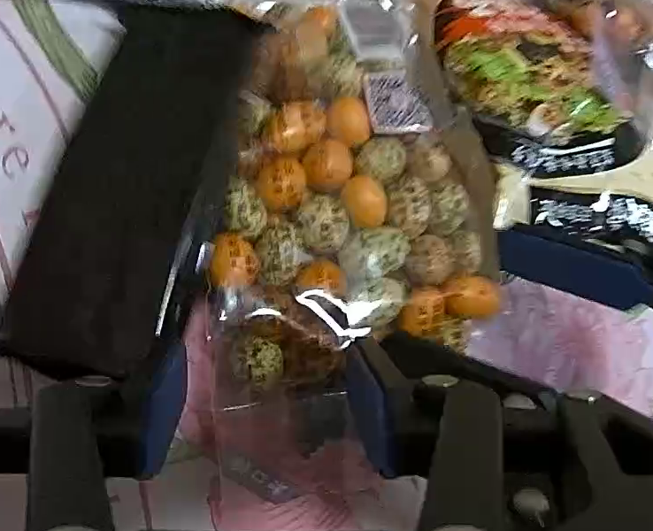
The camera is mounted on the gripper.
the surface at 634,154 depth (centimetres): 26.5
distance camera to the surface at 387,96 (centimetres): 21.8
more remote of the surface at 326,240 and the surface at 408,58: surface at 408,58
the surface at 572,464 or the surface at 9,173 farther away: surface at 9,173
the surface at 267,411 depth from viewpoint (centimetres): 20.3
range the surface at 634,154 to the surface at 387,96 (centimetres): 12.4
